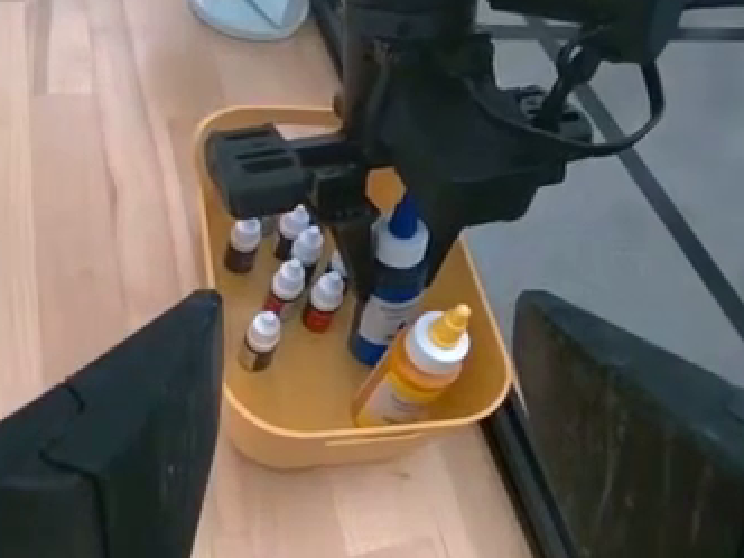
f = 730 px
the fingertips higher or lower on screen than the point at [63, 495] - higher
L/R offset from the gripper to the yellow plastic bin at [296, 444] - 0.3 inches left
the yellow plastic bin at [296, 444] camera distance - 13.0 inches
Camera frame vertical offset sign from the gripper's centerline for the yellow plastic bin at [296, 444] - down
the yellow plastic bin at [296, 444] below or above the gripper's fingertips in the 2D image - below
